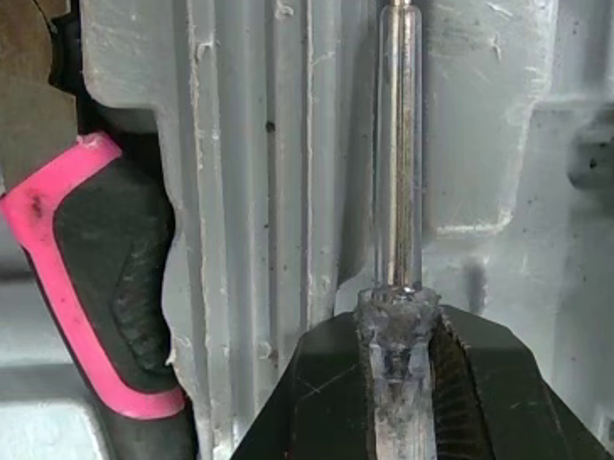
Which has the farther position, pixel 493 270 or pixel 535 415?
pixel 493 270

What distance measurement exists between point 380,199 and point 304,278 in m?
0.017

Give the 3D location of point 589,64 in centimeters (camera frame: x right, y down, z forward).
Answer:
(4.4, -2.6, 10.3)

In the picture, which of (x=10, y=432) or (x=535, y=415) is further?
(x=10, y=432)

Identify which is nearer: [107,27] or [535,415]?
[535,415]

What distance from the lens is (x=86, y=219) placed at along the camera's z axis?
0.096 meters

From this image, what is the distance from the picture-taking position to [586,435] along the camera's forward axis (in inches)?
2.56

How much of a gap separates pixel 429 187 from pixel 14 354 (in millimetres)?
73

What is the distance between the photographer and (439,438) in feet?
0.281

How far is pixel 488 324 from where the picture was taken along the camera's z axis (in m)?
0.092

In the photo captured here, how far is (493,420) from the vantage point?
0.216 ft

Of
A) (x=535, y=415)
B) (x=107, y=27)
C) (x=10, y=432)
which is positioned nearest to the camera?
(x=535, y=415)

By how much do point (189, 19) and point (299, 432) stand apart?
2.24 inches

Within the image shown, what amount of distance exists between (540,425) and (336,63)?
5.6 centimetres

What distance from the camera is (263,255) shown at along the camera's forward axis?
100 millimetres

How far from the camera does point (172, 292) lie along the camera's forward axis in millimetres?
100

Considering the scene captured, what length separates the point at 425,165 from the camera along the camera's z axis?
100 millimetres

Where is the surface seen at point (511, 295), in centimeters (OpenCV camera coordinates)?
(3.6, 1.1, 11.4)

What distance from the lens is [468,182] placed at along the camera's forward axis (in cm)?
10.2

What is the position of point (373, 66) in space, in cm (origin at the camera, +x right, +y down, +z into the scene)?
(1.0, -2.4, 9.8)

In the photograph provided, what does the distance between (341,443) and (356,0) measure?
2.40 inches

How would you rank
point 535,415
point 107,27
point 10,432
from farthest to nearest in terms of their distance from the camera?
1. point 10,432
2. point 107,27
3. point 535,415

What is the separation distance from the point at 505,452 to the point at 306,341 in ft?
0.109
